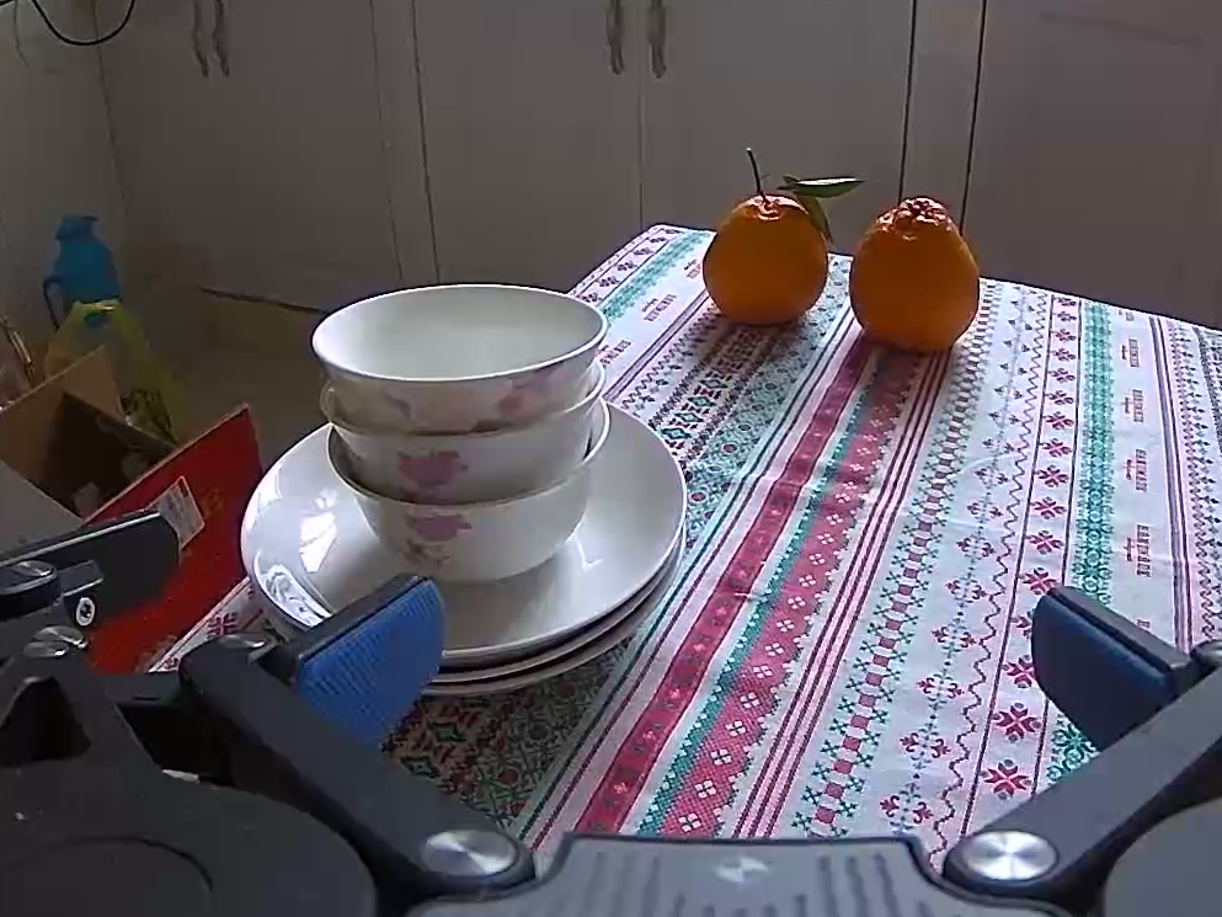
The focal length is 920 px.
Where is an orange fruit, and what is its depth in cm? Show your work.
Location: (911, 284)
Opposite edges: (875, 222), (952, 345)
Size in the image = sqrt((952 - 875)^2 + (345 - 222)^2) = 145 px
Real size ≈ 8.7 cm
Depth = focal length * real size / size in the image = 920 * 8.7 / 145 = 55.2 cm
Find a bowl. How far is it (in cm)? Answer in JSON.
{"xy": [495, 540], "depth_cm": 30.9}
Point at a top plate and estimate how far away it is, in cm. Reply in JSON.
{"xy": [310, 552], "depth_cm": 34.3}
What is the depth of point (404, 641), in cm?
11.9
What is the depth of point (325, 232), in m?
1.49
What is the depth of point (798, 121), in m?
1.18
